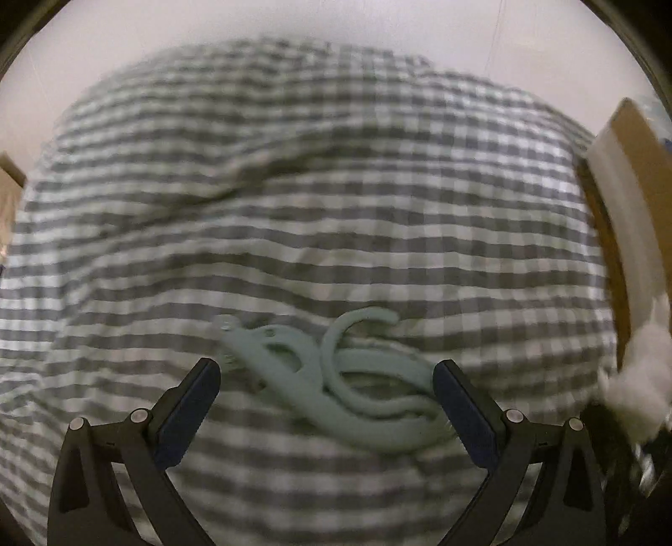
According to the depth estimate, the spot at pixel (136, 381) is 10.5 cm from the camera.
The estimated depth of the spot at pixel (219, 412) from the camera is 10.0 cm.
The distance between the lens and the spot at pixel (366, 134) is 15.0 cm.
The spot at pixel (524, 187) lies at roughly 13.4 cm from the camera.
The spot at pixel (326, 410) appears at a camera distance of 9.9 cm.
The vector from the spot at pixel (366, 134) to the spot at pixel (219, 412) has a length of 18.2 cm.
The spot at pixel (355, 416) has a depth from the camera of 9.9 cm.
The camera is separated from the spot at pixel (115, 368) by 11.0 cm.
